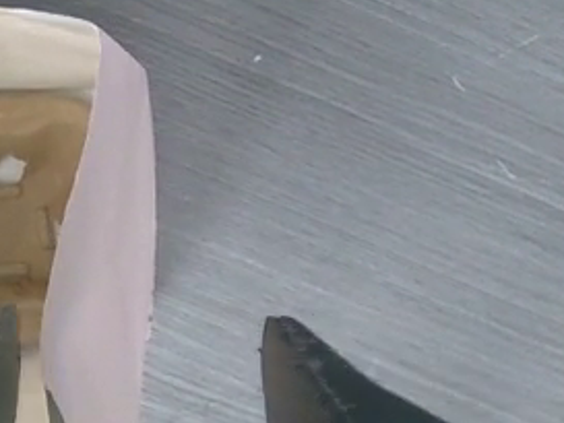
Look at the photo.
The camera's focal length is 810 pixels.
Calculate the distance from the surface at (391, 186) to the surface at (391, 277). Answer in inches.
1.8 inches
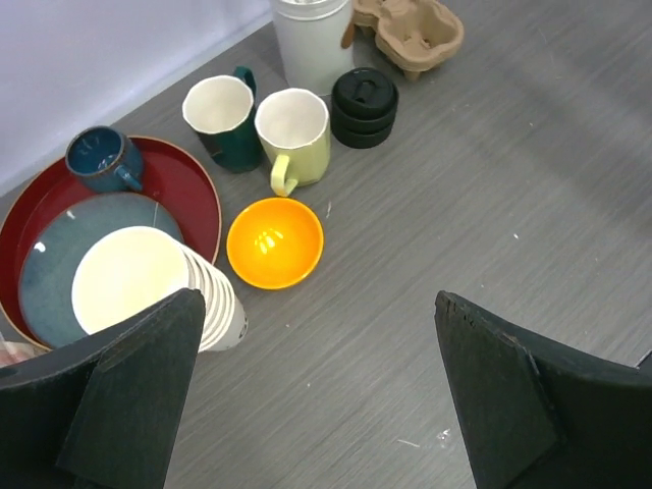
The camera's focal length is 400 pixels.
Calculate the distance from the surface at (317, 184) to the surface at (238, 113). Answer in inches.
5.4 inches
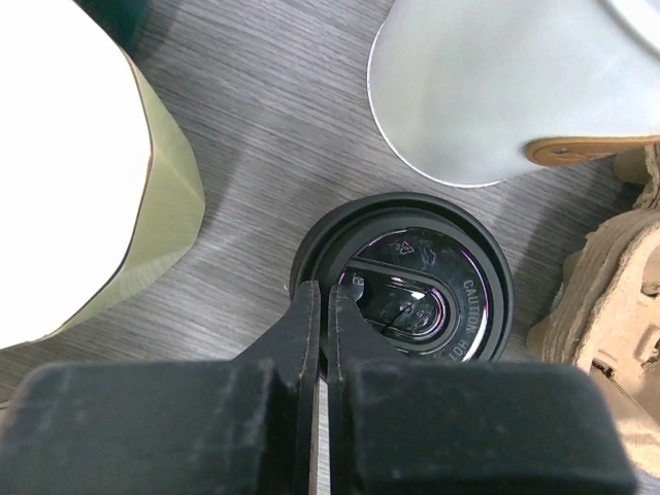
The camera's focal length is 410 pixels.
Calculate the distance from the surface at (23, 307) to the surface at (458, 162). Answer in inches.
6.2 inches
